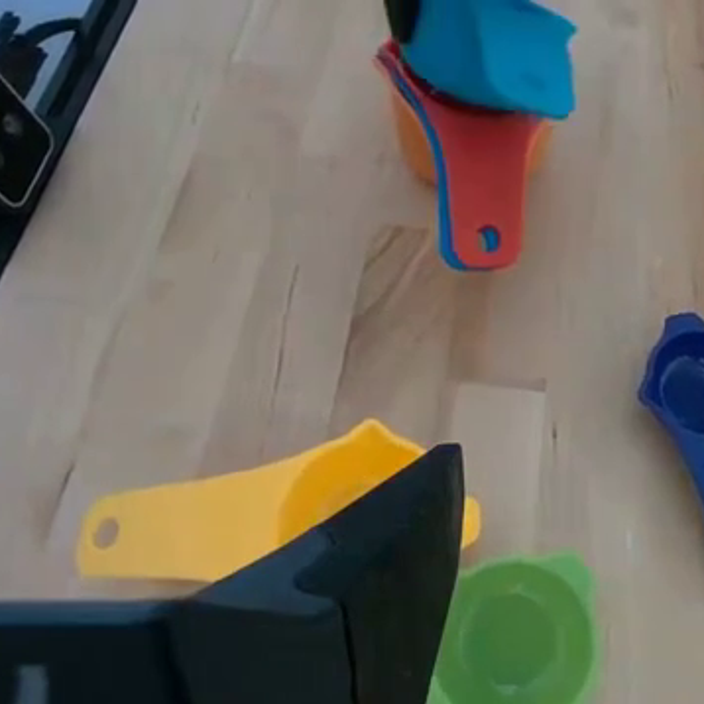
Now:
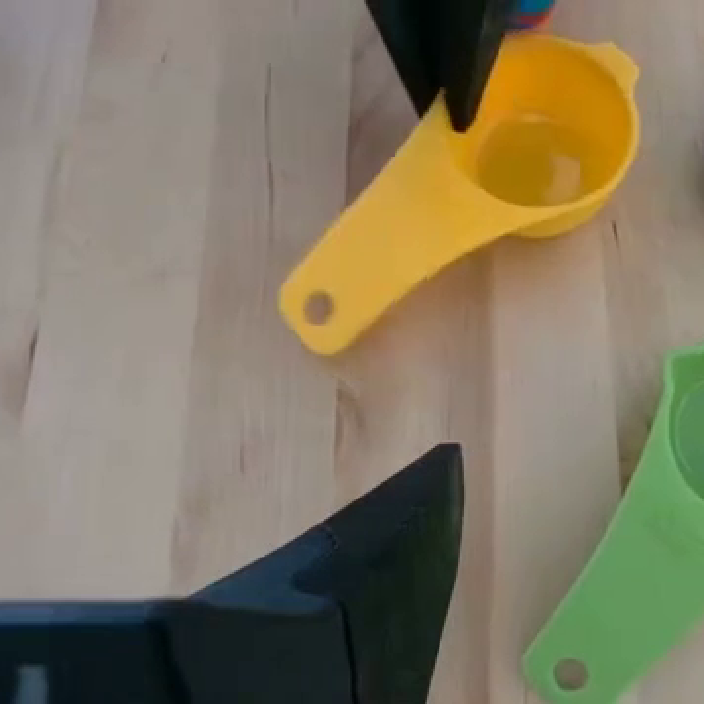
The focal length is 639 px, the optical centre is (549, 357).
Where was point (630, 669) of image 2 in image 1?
out of view
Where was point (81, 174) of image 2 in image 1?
[133, 339]
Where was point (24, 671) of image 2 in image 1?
on the gripper
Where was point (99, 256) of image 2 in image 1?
[133, 409]
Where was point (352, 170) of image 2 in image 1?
[349, 356]
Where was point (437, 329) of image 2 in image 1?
hidden
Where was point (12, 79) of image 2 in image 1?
[99, 258]
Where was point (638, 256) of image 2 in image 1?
[569, 457]
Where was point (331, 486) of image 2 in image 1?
hidden
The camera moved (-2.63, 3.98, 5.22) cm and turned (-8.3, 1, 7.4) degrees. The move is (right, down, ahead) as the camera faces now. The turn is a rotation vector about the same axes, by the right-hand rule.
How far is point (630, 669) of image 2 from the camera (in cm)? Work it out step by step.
Match in image 1: out of view, so can't triangulate
Estimated depth ≈ 19.1 cm
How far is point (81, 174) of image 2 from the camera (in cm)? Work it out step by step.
Match in image 1: (133, 339)
Lens distortion: small
Corrected for the turn = (133, 339) rotated by (8.3, -1, -7.4) degrees = (108, 301)
Disparity in y = 301 - 174 = 127 px
Pixels from centre = 301 - 357 = -56 px
Depth = (focal length · move down - pixels from centre · move ahead) / disparity = (639 · 3.98 - (-56) · 5.22) / 127 = (2543.22 - (-292.32)) / 127 = 2835.54 / 127 = 22.3 cm
